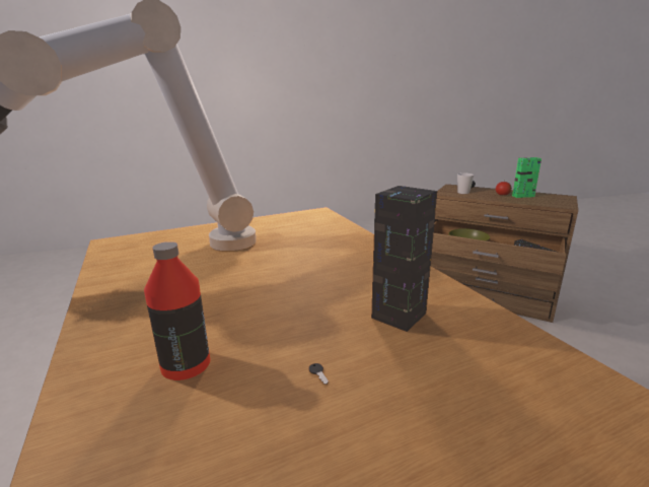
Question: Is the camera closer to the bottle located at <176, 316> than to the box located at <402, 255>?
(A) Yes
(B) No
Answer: (A)

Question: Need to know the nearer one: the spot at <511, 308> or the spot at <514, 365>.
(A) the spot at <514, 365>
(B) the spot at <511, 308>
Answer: (A)

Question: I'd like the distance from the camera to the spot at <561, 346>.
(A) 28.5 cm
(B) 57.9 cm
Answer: (B)

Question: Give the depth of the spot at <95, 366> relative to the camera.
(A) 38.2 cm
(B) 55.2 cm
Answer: (B)

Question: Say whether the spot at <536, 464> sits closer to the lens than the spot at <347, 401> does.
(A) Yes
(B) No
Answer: (A)

